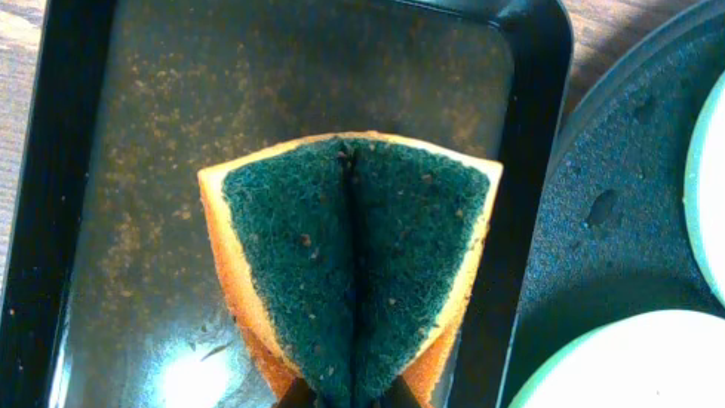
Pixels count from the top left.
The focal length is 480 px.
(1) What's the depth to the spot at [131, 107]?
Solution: 7.8 inches
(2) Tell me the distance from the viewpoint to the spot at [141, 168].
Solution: 7.9 inches
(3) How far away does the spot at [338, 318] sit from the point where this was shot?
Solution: 3.3 inches
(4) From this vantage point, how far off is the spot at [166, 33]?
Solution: 7.9 inches
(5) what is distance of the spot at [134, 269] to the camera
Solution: 7.9 inches
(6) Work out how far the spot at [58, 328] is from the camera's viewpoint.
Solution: 7.7 inches
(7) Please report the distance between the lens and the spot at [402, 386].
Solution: 3.1 inches
